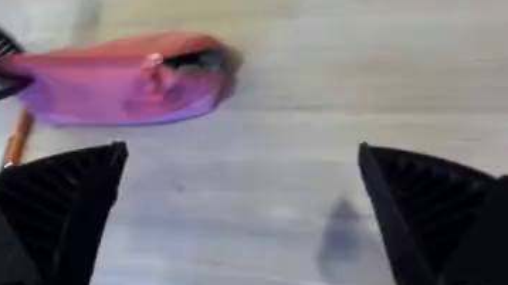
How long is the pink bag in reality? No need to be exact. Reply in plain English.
Approximately 20 cm.
